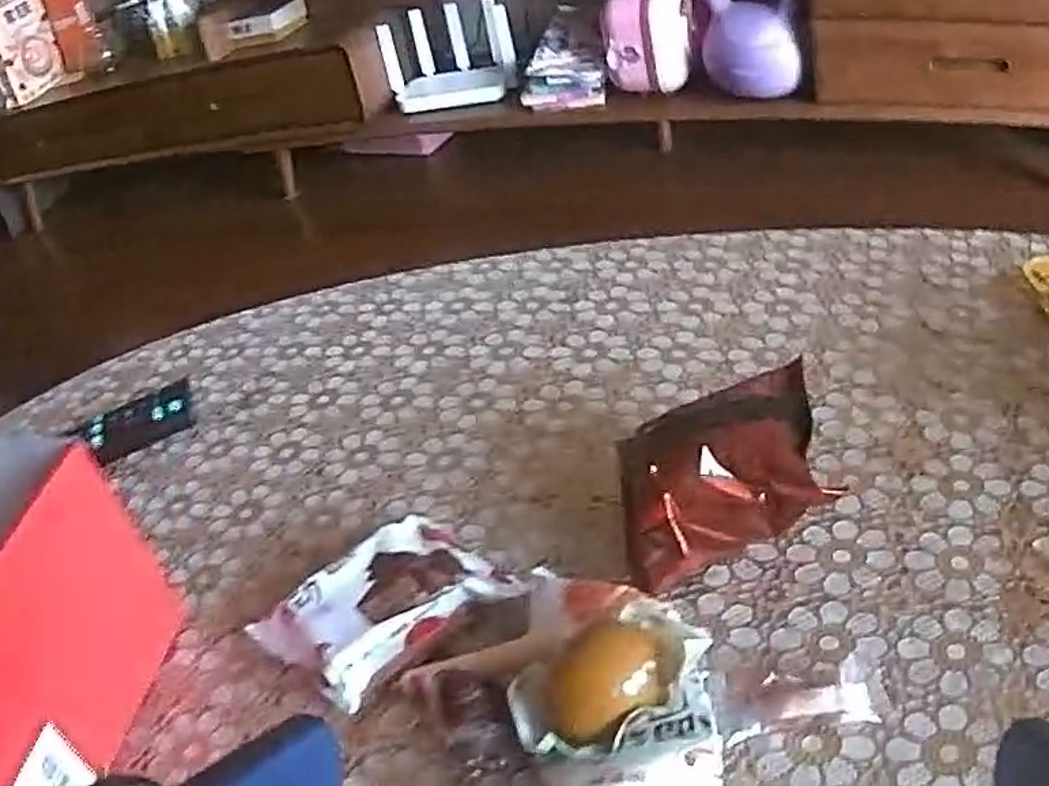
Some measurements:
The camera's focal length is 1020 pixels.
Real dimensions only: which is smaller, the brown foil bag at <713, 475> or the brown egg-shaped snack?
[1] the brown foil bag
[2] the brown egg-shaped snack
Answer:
[2]
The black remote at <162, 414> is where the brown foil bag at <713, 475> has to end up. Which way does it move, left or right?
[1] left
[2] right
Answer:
[1]
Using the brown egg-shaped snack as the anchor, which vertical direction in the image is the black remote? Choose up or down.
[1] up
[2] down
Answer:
[1]
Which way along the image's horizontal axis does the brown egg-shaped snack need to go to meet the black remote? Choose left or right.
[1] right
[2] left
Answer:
[2]
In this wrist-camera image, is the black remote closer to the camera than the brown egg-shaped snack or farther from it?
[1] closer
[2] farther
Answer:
[2]
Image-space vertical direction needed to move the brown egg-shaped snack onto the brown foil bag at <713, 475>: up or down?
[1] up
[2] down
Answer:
[1]
